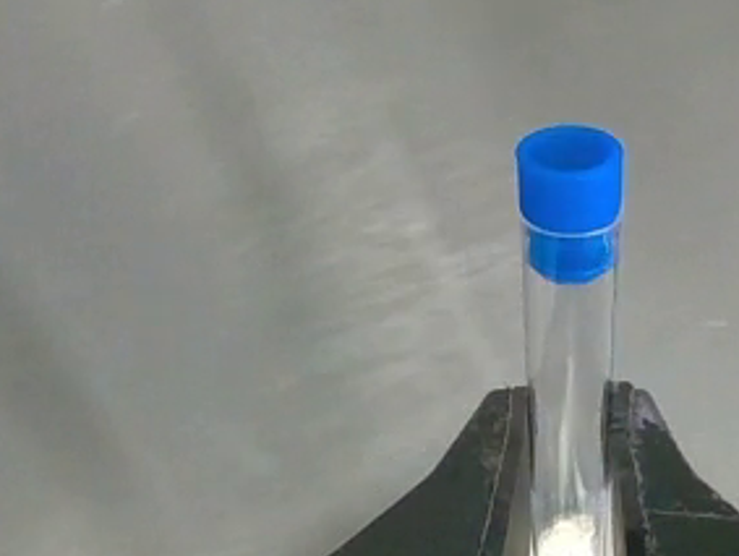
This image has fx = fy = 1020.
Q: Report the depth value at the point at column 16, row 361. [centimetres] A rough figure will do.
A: about 24 centimetres
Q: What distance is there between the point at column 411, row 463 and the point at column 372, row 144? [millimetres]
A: about 84 millimetres
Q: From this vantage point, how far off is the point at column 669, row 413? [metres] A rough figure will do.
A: about 0.30 metres
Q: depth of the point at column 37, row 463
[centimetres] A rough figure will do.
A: about 24 centimetres
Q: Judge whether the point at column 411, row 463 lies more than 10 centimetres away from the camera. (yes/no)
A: yes
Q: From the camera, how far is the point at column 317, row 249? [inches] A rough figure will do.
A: about 10 inches
